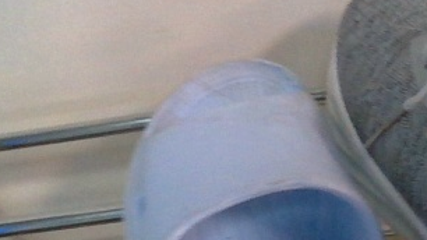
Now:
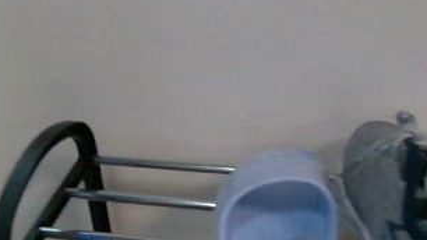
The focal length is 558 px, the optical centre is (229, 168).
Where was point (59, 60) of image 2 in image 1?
out of view
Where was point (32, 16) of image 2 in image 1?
out of view
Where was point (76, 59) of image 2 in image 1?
out of view
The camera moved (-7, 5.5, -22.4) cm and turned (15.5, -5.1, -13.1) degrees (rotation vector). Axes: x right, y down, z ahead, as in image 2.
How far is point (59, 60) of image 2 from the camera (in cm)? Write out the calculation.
Match in image 1: out of view, so can't triangulate
Estimated depth ≈ 56.8 cm
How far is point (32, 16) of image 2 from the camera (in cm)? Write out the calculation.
Match in image 1: out of view, so can't triangulate
Estimated depth ≈ 54.7 cm
